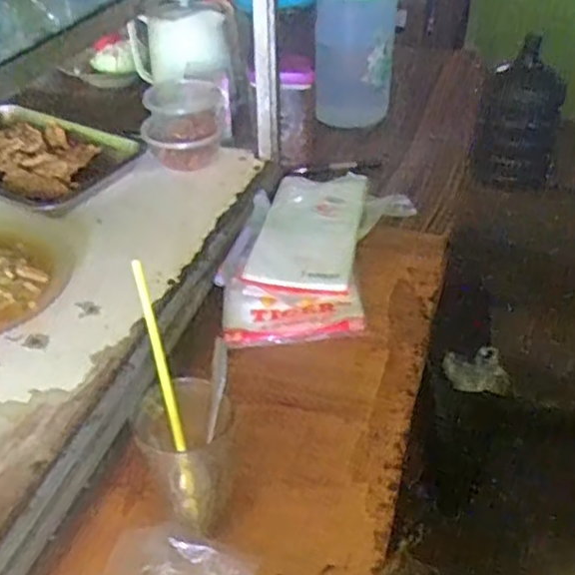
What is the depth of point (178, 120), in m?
0.904
